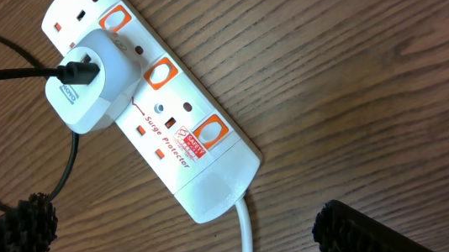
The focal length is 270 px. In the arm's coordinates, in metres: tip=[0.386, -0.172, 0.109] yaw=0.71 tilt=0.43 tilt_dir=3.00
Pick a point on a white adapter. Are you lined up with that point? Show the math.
White adapter: at (89, 85)
Where the gripper would land: (232, 151)
Error right in the picture ≈ -0.086 m
Error up in the picture ≈ 0.043 m
Picture right, in the arm's axes = (cos(yaw), sin(yaw)) = (cos(0.71), sin(0.71)) = (0.758, 0.652)
Picture up, in the arm's axes = (-sin(yaw), cos(yaw)) = (-0.652, 0.758)
Move = error right * picture right + error up * picture up = -0.086 * (0.758, 0.652) + 0.043 * (-0.652, 0.758) = (-0.093, -0.023) m
Target = tip + move = (0.386, -0.172) + (-0.093, -0.023) = (0.293, -0.195) m
Length of the move = sqrt((-0.093)^2 + (-0.023)^2) = 0.096 m
Lined up (within 0.02 m)? 0.096 >= 0.02, so no
